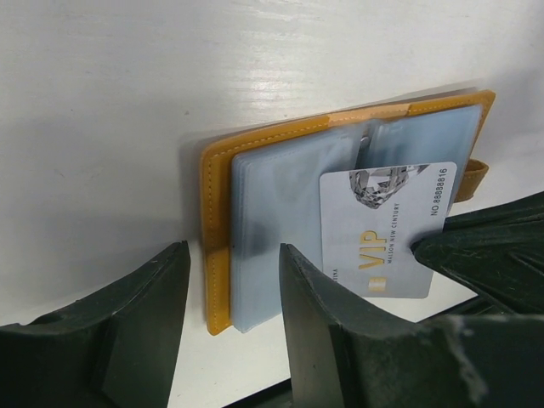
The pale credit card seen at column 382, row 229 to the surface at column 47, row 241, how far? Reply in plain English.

The real-world distance between the pale credit card seen at column 382, row 229 and the surface at column 47, row 241 is approximately 13.8 cm.

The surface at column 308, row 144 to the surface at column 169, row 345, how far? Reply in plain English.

The real-world distance between the surface at column 308, row 144 and the surface at column 169, row 345 is approximately 8.7 cm.

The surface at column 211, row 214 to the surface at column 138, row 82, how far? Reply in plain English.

The real-world distance between the surface at column 211, row 214 and the surface at column 138, row 82 is approximately 5.5 cm.

